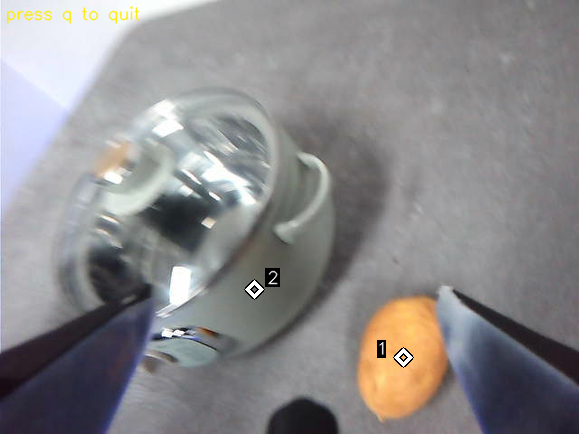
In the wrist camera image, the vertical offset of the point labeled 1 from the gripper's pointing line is 12.0 cm down.
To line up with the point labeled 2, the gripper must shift left.
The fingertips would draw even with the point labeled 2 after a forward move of 15.8 cm.
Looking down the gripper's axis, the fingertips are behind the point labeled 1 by 11.0 cm.
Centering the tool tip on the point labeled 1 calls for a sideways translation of 7.3 cm to the right.
